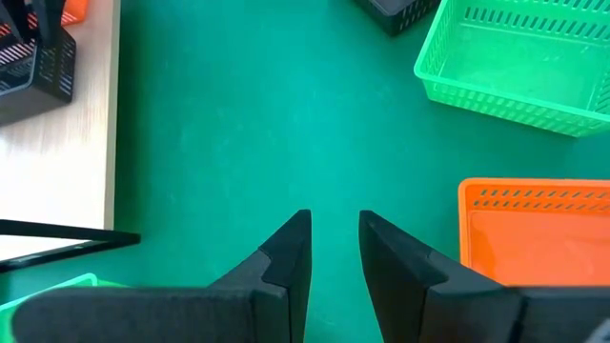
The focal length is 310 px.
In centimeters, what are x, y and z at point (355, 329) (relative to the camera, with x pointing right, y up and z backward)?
(4.1, -12.9, -25.7)

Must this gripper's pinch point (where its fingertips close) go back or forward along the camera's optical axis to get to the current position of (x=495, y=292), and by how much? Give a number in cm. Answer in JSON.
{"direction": "back", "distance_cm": 7.0}

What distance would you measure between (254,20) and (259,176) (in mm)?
200

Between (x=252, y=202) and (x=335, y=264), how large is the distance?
103mm

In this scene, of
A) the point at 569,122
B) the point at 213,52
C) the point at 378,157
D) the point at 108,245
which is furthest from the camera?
the point at 213,52

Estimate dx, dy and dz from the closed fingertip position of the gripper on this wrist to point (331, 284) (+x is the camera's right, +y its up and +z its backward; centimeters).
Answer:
(1.1, -7.8, -16.3)

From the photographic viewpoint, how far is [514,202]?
9.17 inches

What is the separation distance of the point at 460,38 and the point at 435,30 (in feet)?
0.22

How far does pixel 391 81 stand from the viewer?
0.31 m

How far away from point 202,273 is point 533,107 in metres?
0.32

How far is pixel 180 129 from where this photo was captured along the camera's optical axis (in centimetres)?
35.9

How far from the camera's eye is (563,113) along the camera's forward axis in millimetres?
215

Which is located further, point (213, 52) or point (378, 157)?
point (213, 52)

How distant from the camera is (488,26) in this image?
0.29m

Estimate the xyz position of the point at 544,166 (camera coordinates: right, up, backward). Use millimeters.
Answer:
(197, 7, -254)

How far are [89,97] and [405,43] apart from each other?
352 mm

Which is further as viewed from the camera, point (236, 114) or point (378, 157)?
point (236, 114)

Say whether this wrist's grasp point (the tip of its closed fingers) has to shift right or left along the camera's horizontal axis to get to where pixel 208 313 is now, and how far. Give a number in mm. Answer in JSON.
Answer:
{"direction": "left", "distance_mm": 22}

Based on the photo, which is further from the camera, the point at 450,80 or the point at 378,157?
the point at 378,157

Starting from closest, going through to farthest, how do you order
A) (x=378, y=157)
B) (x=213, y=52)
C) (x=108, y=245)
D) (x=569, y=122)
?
(x=569, y=122) → (x=378, y=157) → (x=108, y=245) → (x=213, y=52)

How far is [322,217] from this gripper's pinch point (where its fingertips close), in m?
0.18

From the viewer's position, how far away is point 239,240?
11.99 inches

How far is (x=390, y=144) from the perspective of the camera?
0.959 feet

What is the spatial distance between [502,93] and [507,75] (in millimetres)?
75

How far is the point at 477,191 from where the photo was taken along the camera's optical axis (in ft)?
0.72

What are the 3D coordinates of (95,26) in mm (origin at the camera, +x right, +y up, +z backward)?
(-261, 183, -376)

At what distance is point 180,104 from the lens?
0.37 metres
